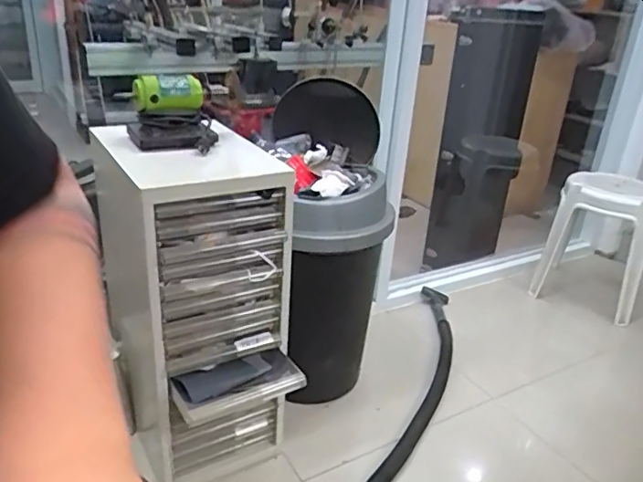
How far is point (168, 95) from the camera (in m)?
1.073
